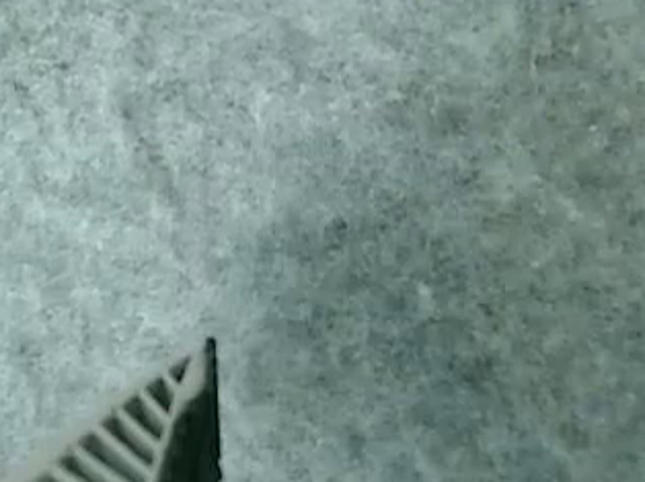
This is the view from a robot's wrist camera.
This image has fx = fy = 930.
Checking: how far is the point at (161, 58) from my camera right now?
16.1 cm

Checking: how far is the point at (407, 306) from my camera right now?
15.5 cm

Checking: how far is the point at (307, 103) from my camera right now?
15.9 cm

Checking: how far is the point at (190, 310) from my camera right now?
15.7 cm

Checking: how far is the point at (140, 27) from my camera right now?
16.2 cm

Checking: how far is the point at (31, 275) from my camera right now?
15.9 cm

